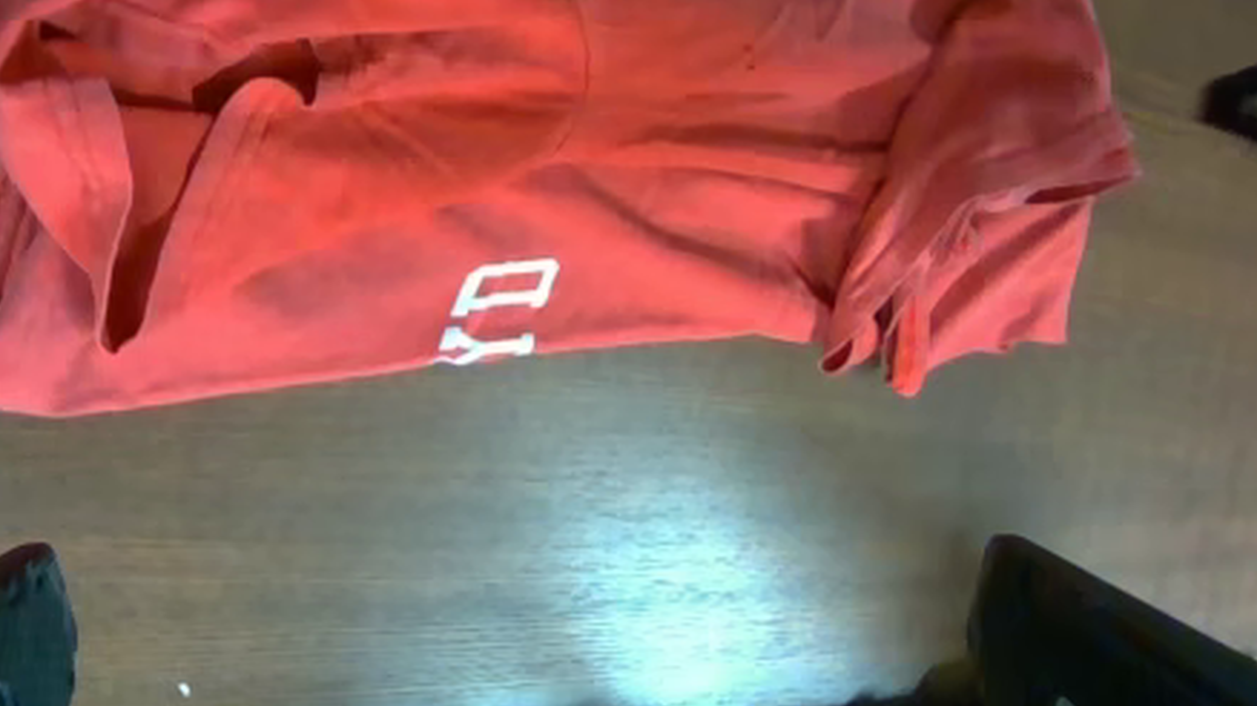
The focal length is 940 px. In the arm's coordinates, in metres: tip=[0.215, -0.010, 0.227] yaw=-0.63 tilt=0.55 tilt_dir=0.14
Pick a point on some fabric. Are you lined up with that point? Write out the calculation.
Fabric: pixel (457, 84)
Spot straight below the gripper: (240, 309)
Error right in the image ≈ 0.073 m
Error up in the image ≈ 0.075 m
Image right, in the arm's axes = (cos(yaw), sin(yaw)) = (cos(-0.63), sin(-0.63)) = (0.808, -0.589)
Image up, in the arm's axes = (-sin(yaw), cos(yaw)) = (0.589, 0.808)
Move = error right · image right + error up · image up = 0.073 · (0.808, -0.589) + 0.075 · (0.589, 0.808) = (0.103, 0.018) m
Target = tip + move = (0.215, -0.010) + (0.103, 0.018) = (0.318, 0.008) m
Length of the move = √(0.103² + 0.018²) = 0.105 m
Lined up (within 0.02 m)? 0.105 ≥ 0.02, so no
